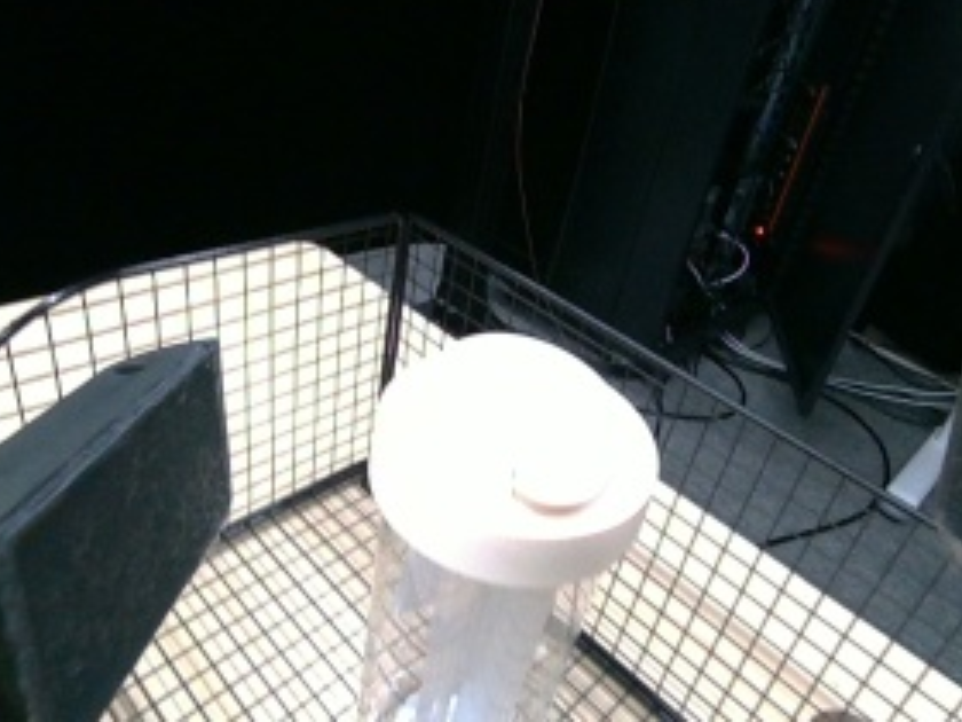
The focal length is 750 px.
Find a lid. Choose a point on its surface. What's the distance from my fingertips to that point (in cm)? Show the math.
Where the fingertips would meet: at (566, 352), depth: about 11.2 cm
Lid: at (517, 462), depth: about 19.7 cm
Forward = object depth - fingertip depth = 19.7 - 11.2 = 8.5 cm
Right of the fingertips: about -0.6 cm
Down from the fingertips: about 3.4 cm
Straight-line distance = sqrt(forward^2 + right^2 + down^2) = sqrt(8.5^2 + (-0.6)^2 + 3.4^2) = 9.2 cm
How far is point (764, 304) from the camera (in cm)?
209.1
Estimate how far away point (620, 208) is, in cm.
170.7
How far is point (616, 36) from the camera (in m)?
1.579
